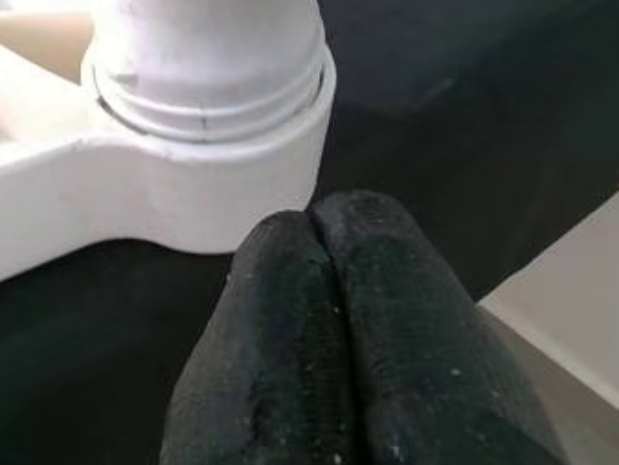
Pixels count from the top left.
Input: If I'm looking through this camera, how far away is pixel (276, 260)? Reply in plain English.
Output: Pixel (276, 260) lies at roughly 7.7 cm from the camera.
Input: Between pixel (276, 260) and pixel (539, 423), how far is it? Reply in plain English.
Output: Straight-line distance, pixel (539, 423) to pixel (276, 260): 2.9 cm.
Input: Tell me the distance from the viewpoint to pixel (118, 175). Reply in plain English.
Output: From the viewpoint of this photo, pixel (118, 175) is 17.7 cm away.
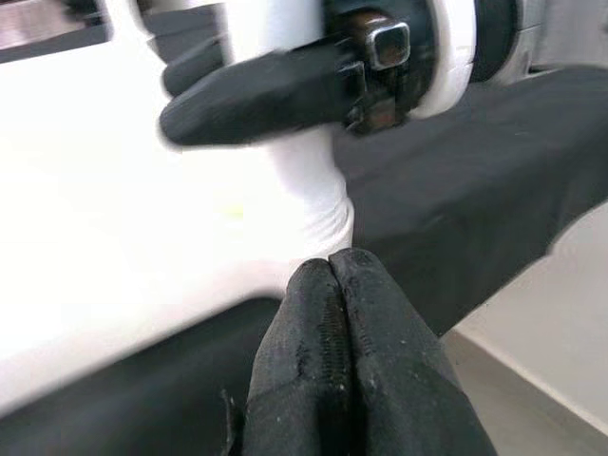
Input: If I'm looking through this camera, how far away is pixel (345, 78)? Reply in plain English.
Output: Pixel (345, 78) lies at roughly 11.9 cm from the camera.
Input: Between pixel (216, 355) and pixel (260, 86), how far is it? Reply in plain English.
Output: Straight-line distance, pixel (260, 86) to pixel (216, 355): 12.4 cm.
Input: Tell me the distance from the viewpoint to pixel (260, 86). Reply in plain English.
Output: From the viewpoint of this photo, pixel (260, 86) is 11.2 cm away.
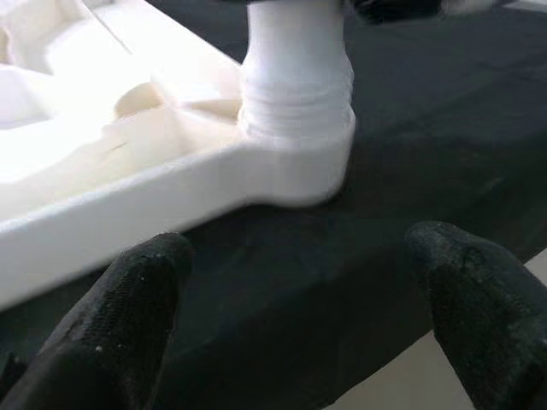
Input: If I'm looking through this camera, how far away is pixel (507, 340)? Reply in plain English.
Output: Pixel (507, 340) lies at roughly 6.2 cm from the camera.
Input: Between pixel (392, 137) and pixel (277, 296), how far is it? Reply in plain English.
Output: Straight-line distance, pixel (277, 296) to pixel (392, 137): 14.0 cm.
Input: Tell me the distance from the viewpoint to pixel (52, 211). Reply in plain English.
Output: From the viewpoint of this photo, pixel (52, 211) is 13.7 cm away.
